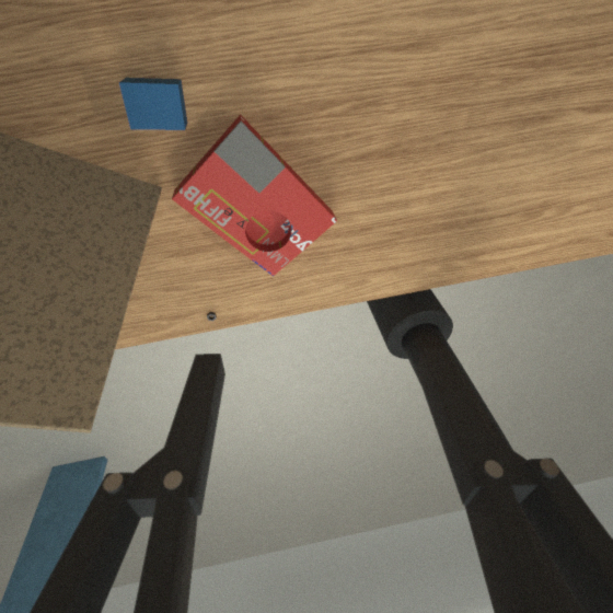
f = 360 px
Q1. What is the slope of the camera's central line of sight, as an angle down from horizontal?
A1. approximately 48 degrees

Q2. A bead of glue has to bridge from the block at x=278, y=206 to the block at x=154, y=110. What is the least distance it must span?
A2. approximately 0.024 meters

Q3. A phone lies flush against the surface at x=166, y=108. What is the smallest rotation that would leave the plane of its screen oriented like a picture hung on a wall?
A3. approximately 90 degrees

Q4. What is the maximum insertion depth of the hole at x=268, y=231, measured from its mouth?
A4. approximately 0.014 meters

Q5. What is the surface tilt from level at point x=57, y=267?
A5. approximately 69 degrees

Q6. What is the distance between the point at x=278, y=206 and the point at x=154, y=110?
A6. approximately 0.116 meters

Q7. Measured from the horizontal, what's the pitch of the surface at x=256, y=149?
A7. approximately 1 degree

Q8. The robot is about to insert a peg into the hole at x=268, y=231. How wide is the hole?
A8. approximately 0.043 meters

